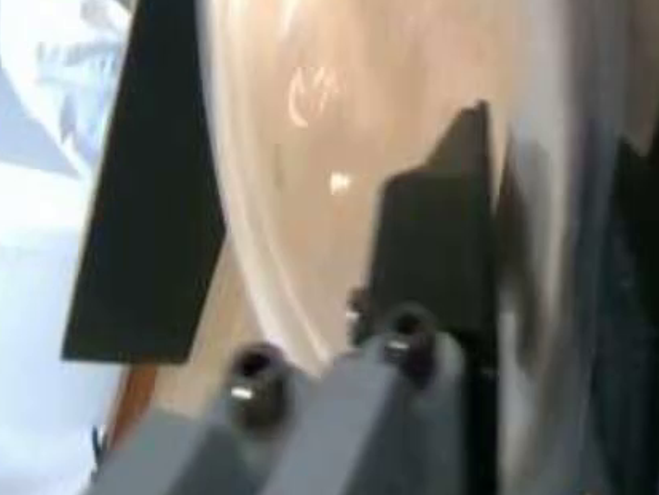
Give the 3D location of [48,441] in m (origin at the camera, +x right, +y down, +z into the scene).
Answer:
(-0.246, 0.127, 0.769)

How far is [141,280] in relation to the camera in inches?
20.35

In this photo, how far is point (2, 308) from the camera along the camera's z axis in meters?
0.625

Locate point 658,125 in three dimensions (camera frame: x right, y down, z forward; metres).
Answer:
(0.072, -0.020, 0.161)

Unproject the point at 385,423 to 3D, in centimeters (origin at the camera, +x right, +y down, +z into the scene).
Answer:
(0.6, 1.3, 8.0)

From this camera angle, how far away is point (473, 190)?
11.4 cm

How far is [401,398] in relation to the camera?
84 millimetres

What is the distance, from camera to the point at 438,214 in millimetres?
111

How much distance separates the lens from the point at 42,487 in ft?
2.658

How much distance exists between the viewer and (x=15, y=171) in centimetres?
61.1

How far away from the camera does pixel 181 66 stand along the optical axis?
0.443 m

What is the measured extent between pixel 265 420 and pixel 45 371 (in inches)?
24.40

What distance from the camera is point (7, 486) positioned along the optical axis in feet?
2.625
